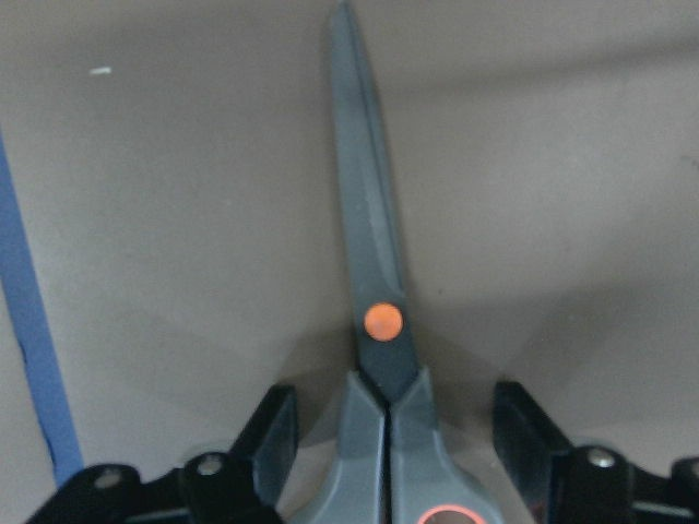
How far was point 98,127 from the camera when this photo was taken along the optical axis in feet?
0.43

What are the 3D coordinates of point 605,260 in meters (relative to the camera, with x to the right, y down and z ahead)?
(0.068, 0.000, 0.141)

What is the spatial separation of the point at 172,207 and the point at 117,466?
0.07 m

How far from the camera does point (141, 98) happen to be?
131mm

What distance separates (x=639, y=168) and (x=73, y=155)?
150 millimetres

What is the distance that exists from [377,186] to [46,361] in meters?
0.11

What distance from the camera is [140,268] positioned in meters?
0.14

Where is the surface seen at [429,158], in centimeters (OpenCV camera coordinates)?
(1.9, -2.7, 13.5)

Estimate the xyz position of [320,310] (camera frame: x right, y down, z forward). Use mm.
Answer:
(-11, 14, 143)

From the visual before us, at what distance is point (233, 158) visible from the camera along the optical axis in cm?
13.4

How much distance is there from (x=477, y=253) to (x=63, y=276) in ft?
0.37

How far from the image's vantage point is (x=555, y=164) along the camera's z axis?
135 mm

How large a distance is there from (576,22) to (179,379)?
14.3 centimetres

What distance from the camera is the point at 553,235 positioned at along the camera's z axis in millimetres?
139

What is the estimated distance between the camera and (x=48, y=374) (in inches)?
5.71

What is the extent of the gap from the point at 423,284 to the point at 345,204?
0.101ft

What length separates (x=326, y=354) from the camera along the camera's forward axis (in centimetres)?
14.5

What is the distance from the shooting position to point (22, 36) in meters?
0.13
